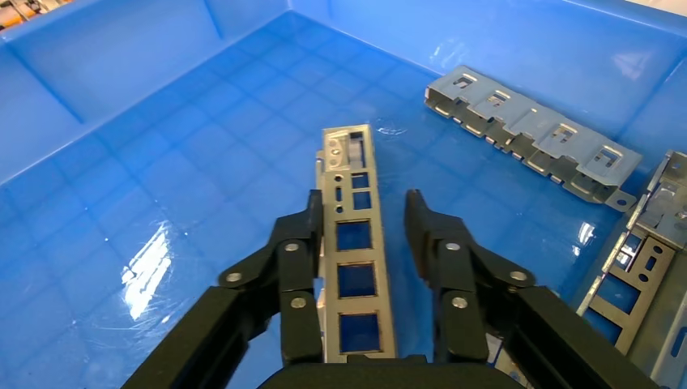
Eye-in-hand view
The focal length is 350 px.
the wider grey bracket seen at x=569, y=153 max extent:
11.0 cm.
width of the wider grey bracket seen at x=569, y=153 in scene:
3.2 cm.
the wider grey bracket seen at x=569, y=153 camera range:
17.1 cm.
